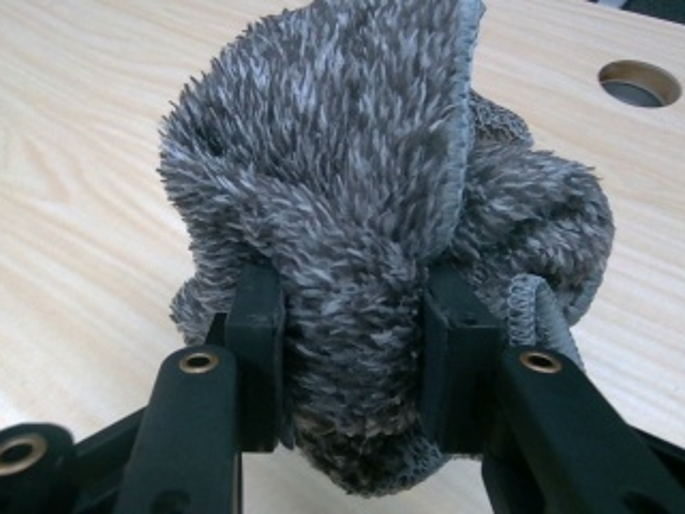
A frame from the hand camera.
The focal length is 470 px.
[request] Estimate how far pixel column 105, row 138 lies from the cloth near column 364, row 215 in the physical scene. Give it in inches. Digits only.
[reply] 11
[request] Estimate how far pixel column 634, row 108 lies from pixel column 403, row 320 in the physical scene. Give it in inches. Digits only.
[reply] 12
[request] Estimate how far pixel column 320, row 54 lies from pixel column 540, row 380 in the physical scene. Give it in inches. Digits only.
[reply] 3
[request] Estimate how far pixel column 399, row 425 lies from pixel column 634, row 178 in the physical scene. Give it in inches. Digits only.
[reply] 10
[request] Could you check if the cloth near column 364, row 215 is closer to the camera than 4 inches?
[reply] Yes
